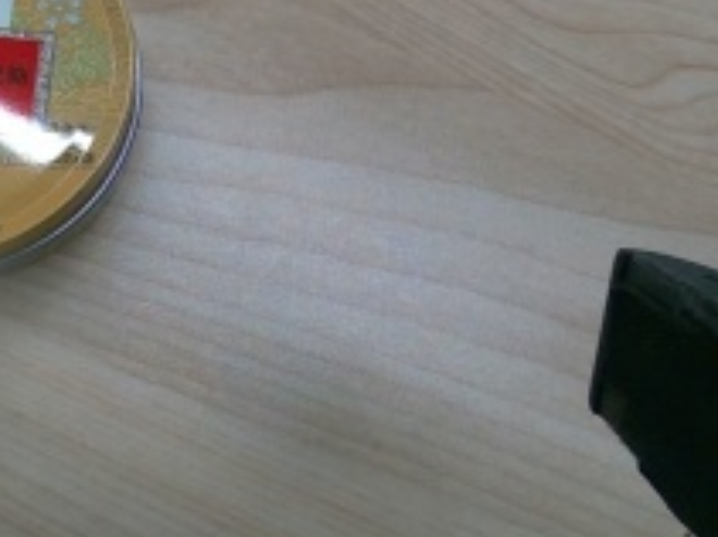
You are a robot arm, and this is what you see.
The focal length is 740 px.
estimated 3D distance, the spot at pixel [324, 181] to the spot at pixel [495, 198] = 3.6 centimeters.
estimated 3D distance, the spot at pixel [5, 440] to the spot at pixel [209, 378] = 3.9 centimeters.
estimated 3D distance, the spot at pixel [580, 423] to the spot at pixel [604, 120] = 6.5 centimeters.
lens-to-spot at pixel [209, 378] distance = 13.9 centimeters.
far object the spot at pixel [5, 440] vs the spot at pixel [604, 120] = The spot at pixel [604, 120].
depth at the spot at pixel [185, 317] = 14.0 centimeters.
